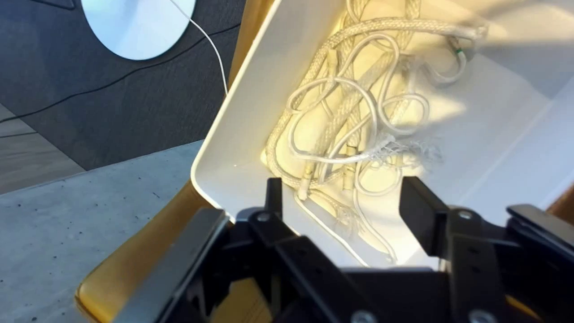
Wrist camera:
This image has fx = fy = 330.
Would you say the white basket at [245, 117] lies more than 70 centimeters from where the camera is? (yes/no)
No
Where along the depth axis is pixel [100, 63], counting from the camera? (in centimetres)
146.5 centimeters from the camera.
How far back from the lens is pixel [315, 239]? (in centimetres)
42.8 centimeters or so.
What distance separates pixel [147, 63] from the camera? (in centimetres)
About 138.6 centimeters from the camera.
